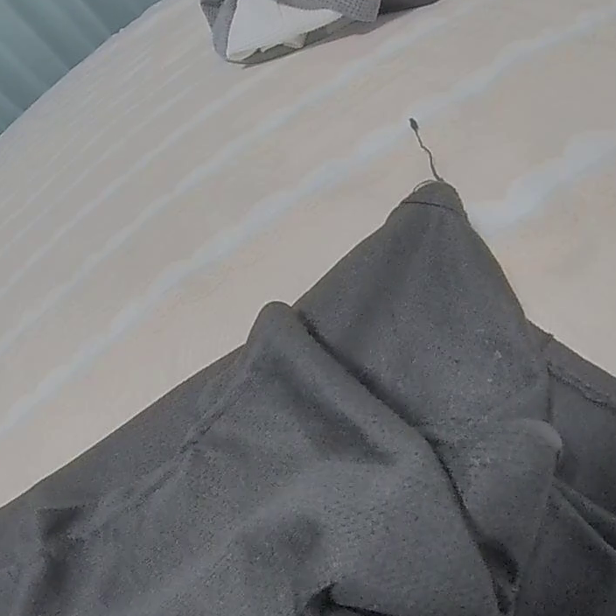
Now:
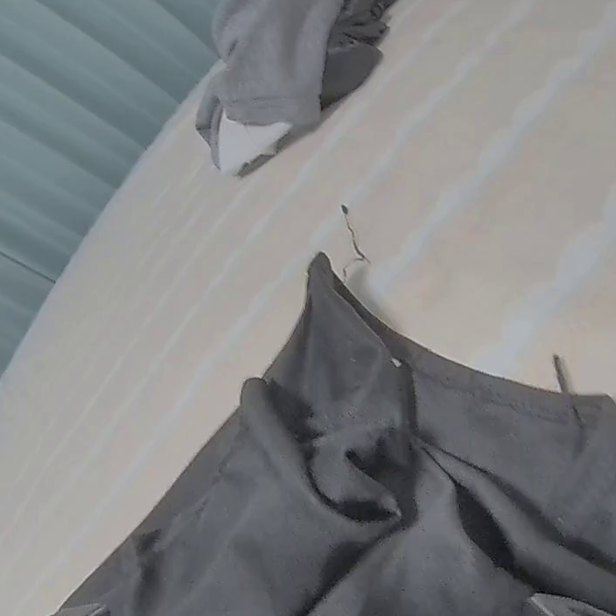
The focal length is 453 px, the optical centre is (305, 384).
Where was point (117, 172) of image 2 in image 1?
[79, 51]
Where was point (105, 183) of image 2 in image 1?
[61, 60]
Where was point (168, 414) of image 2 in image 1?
[100, 336]
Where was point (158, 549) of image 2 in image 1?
[75, 536]
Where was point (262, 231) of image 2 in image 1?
[276, 127]
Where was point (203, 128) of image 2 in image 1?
[210, 4]
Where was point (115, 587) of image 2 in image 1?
out of view
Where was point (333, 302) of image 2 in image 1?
[425, 233]
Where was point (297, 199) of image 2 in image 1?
[336, 101]
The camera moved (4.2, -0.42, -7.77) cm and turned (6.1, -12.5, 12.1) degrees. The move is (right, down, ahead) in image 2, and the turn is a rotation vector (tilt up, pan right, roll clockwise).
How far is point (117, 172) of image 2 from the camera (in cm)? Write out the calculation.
Same point in image 1: (79, 51)
Lens distortion: too large to triangulate
Depth ~ 134.2 cm
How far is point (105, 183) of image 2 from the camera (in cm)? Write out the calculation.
Same point in image 1: (61, 60)
Lens distortion: too large to triangulate
Depth ~ 134.7 cm
